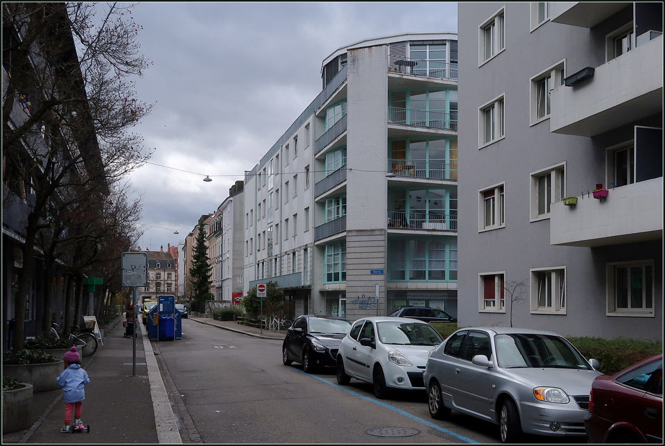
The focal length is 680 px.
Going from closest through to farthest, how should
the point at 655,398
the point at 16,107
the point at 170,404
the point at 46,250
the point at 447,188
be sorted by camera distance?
the point at 655,398, the point at 170,404, the point at 16,107, the point at 46,250, the point at 447,188

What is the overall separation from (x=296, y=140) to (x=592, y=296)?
36.6m

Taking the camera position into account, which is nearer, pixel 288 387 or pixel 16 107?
pixel 288 387

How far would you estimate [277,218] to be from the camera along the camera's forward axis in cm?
5709

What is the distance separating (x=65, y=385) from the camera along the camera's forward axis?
9281mm

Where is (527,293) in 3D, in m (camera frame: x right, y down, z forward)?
(6.04, 2.18, 21.09)

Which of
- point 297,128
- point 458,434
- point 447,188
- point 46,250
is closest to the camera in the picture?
point 458,434

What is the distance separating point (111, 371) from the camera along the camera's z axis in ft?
58.3

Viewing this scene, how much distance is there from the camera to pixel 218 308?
68375 millimetres

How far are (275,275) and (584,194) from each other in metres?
42.0

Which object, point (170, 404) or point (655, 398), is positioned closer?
point (655, 398)

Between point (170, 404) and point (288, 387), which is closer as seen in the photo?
point (170, 404)

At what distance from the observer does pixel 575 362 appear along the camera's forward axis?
31.4 feet

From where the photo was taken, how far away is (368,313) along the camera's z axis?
38.2 meters

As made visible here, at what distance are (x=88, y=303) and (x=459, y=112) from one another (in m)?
32.7

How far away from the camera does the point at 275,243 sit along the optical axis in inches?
2275

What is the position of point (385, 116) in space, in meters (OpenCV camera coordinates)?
(2.99, -6.04, 38.44)

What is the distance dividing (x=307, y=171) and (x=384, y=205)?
11.4 m

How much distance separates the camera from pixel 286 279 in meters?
49.9

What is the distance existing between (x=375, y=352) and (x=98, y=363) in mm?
10342

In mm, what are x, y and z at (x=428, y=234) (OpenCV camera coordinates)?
(5406, 627, 38500)

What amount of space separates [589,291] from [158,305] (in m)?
22.2

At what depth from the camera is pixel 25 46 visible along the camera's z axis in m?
10.5
